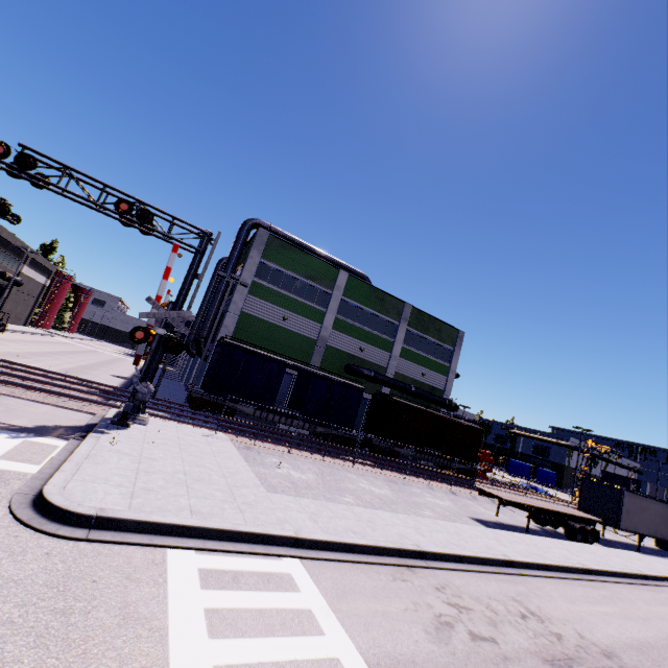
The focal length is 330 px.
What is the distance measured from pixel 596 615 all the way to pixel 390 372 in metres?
23.9

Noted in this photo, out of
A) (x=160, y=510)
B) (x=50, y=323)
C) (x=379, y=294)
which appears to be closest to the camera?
(x=160, y=510)

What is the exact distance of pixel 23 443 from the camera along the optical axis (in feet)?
29.9

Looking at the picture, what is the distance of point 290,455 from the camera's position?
18.0 meters

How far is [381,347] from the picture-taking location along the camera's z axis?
32.8 m

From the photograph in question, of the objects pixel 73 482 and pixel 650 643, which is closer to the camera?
pixel 73 482

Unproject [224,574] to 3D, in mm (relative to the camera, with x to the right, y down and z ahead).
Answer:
(-1985, 4378, 6078)

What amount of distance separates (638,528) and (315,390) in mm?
24771

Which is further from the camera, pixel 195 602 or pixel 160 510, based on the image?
pixel 160 510

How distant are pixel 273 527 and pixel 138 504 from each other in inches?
119

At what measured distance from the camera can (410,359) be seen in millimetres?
34438

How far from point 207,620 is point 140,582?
4.11 feet

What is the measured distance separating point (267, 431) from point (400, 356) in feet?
54.1

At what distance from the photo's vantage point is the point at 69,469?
303 inches

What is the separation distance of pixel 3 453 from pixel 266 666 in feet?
26.9

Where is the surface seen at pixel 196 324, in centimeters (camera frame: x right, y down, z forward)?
(-1586, -115, 3859)

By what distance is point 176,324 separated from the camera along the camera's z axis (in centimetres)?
1398

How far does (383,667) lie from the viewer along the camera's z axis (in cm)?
502

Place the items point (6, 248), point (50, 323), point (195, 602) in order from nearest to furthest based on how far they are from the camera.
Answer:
point (195, 602) < point (6, 248) < point (50, 323)

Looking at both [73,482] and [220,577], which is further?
[73,482]

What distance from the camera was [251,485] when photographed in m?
10.6

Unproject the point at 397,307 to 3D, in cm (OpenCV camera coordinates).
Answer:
(641, -270, 3391)

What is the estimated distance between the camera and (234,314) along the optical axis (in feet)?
86.5
